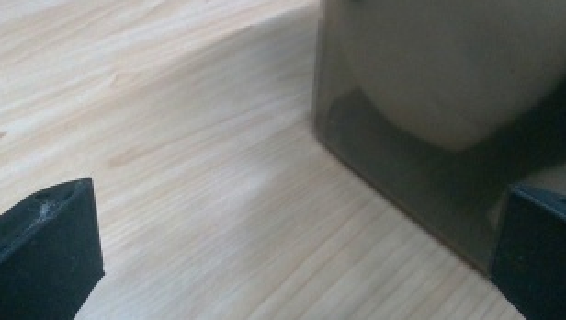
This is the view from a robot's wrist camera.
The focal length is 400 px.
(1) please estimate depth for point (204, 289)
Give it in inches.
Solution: 6.4 in
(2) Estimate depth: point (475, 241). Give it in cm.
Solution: 17.9 cm
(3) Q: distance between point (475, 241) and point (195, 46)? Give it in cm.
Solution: 20.6 cm
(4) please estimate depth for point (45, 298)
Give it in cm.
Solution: 6.7 cm
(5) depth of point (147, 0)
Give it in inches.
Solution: 12.0 in
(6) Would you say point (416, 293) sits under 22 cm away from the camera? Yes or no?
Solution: yes
